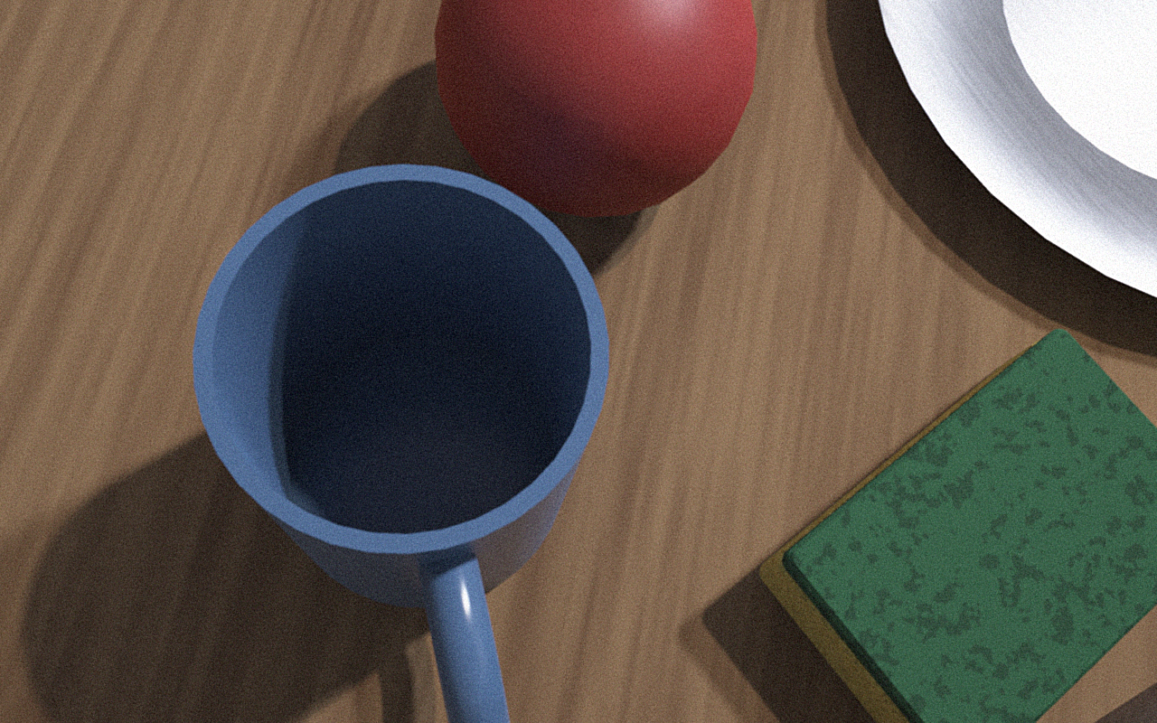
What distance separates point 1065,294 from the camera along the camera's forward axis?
0.284 meters

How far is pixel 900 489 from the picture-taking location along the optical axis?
0.235 metres

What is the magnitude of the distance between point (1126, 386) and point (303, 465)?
20.9cm

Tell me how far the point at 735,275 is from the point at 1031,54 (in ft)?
0.369

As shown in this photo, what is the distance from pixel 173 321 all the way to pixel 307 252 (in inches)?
3.15

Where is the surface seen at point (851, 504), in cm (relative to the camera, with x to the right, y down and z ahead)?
(6.0, 3.1, 23.2)

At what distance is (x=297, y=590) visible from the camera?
0.240m

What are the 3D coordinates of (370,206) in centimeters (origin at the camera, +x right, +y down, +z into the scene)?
(-3.7, -2.8, 19.1)

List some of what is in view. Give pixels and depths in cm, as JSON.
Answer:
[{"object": "mug", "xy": [408, 392], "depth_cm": 25.3}]

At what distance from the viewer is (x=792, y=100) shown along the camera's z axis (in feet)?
0.967

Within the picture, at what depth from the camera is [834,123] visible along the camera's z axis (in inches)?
11.56

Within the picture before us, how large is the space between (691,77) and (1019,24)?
0.137 m

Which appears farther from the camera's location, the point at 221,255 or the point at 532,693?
the point at 221,255

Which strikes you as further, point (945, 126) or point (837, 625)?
point (945, 126)

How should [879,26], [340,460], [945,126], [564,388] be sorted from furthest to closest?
[879,26], [945,126], [340,460], [564,388]

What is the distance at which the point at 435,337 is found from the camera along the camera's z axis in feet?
0.848

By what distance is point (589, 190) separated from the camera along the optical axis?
236 mm

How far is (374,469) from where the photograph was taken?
24.7 centimetres
